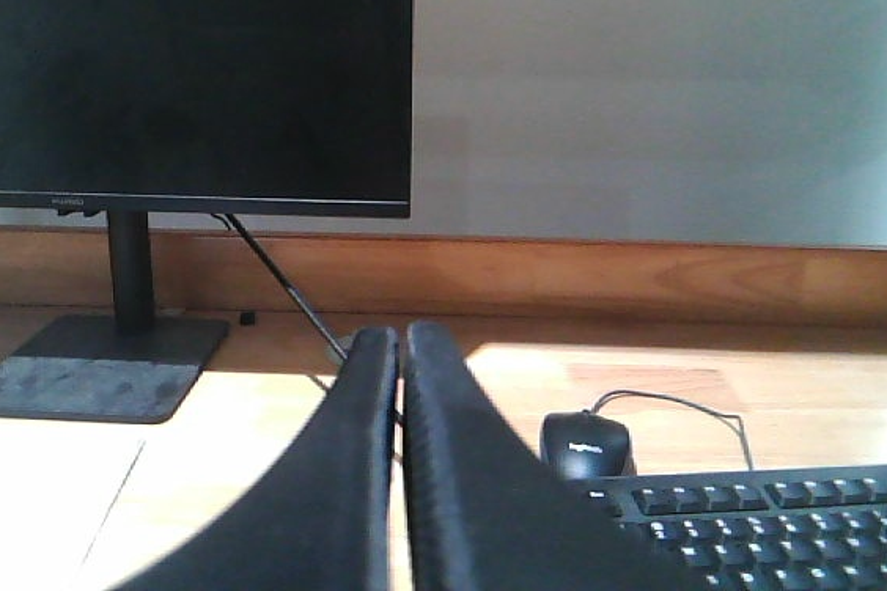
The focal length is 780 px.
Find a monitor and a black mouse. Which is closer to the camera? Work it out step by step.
Monitor: pixel (150, 24), depth ~ 58.7 cm
Black mouse: pixel (585, 445), depth ~ 52.7 cm
Compare the depths: 52.7 < 58.7
Closer: black mouse
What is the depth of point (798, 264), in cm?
78.9
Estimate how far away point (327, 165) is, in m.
0.60
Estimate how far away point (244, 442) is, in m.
0.58
